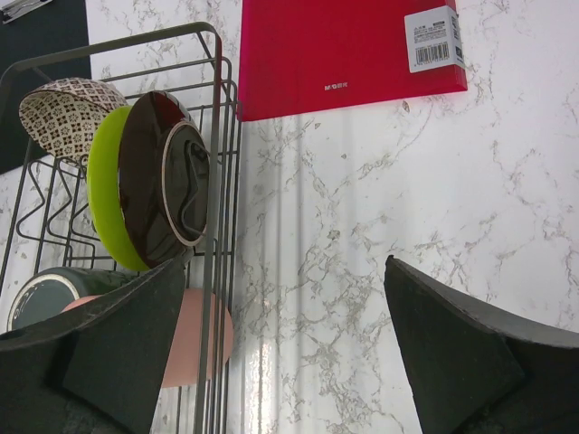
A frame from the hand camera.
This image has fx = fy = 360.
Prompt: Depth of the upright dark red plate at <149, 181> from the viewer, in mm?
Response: 264mm or so.

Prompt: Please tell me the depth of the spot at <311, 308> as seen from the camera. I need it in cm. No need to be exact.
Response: It's roughly 34cm from the lens.

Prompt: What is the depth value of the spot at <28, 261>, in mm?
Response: Estimated at 444mm.

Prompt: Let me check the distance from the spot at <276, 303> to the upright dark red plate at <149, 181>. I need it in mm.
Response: Just about 166mm.

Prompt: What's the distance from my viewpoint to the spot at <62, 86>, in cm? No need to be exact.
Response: I'd say 32cm.

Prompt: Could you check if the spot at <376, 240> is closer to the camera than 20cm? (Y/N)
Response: N

